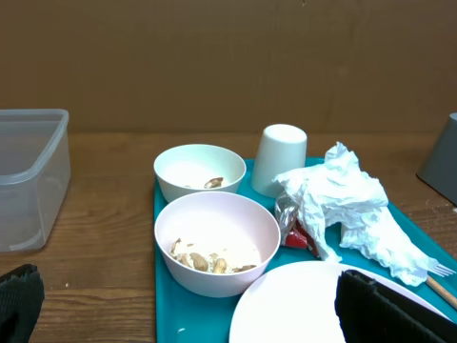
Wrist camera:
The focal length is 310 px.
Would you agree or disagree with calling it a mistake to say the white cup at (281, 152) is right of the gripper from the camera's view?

disagree

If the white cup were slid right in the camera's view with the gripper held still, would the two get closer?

no

